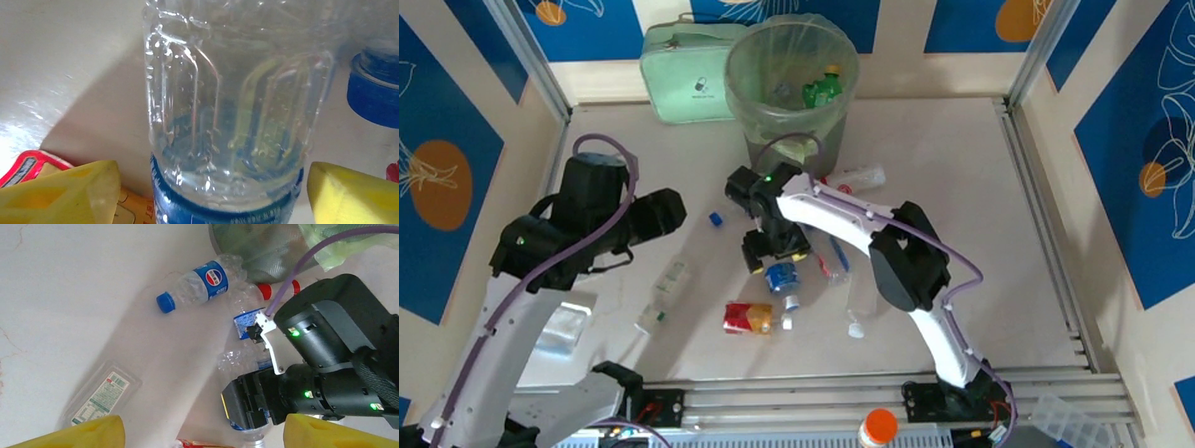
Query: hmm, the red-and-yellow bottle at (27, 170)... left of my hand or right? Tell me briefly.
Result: Looks like left.
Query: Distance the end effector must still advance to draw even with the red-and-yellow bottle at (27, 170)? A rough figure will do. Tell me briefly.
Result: The red-and-yellow bottle at (27, 170): 4 cm.
